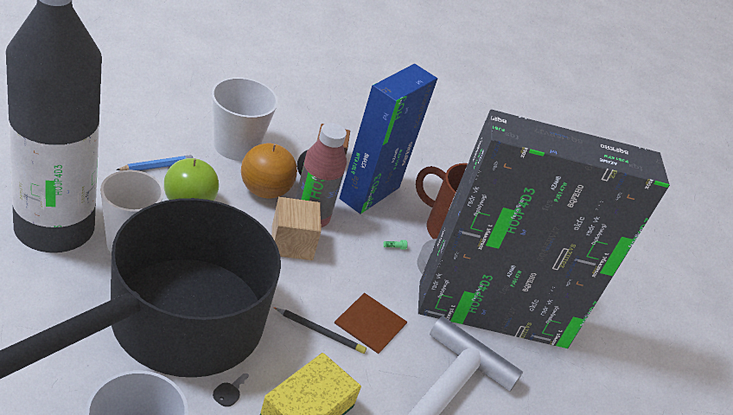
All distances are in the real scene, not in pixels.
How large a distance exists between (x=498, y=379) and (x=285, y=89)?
0.568m

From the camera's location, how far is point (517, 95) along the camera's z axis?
1.440 meters

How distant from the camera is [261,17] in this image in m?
1.428

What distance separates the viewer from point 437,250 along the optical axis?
98.6 cm

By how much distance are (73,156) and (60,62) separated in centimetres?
11.2

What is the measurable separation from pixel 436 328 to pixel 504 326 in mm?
92

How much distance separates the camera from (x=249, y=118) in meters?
1.085

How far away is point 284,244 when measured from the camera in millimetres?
1018

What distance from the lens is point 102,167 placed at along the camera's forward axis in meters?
1.073

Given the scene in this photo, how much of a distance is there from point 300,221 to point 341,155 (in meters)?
0.093

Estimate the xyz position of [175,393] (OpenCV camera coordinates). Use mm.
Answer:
(-166, 163, 749)

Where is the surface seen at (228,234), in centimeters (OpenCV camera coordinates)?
(-15.4, 3.0, 95.9)

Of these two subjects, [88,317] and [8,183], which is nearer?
[88,317]

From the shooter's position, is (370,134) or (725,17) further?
(725,17)

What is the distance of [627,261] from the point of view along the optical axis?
3.883 ft

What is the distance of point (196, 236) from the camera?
3.169ft

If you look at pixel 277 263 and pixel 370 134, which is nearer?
pixel 277 263
